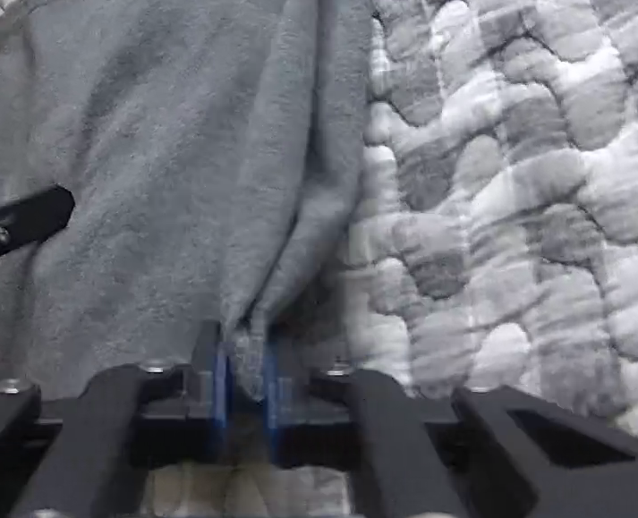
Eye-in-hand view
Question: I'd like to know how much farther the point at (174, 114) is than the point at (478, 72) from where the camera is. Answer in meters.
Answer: about 0.061 m

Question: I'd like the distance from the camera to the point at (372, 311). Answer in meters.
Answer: about 0.174 m

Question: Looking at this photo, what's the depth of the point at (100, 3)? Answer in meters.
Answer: about 0.329 m

